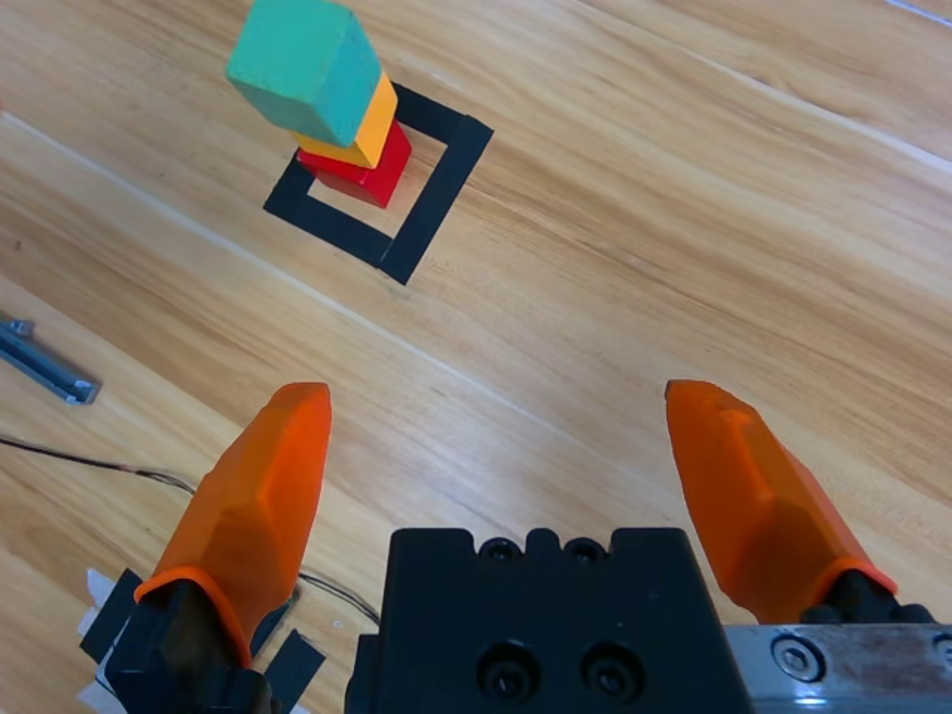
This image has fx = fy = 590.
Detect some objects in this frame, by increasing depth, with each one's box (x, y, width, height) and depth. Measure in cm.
1. green cube: [226, 0, 156, 147]; 21.9 cm
2. yellow cube: [292, 73, 105, 95]; 27.4 cm
3. red cube: [298, 119, 114, 89]; 31.1 cm
4. black tape square: [265, 629, 61, 84]; 32.8 cm
5. black tape square: [265, 83, 227, 201]; 33.3 cm
6. black tape square: [80, 570, 63, 93]; 34.5 cm
7. gray metal bracket: [0, 315, 100, 90]; 34.8 cm

